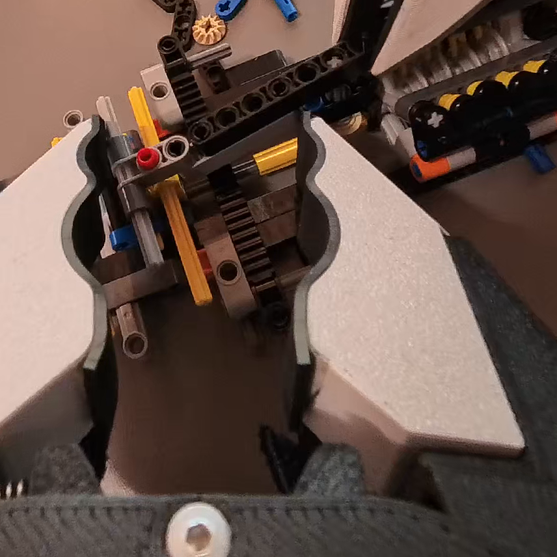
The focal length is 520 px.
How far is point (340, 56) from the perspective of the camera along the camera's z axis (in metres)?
0.14

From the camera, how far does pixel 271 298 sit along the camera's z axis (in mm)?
149

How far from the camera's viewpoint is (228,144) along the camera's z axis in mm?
140

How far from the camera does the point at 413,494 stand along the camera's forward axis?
0.232ft

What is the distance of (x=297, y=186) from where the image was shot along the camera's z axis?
0.15 meters

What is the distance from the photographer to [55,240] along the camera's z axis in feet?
0.28

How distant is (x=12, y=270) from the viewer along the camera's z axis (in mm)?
80

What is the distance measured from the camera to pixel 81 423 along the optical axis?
0.07 meters

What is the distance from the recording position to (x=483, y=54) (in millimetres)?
148
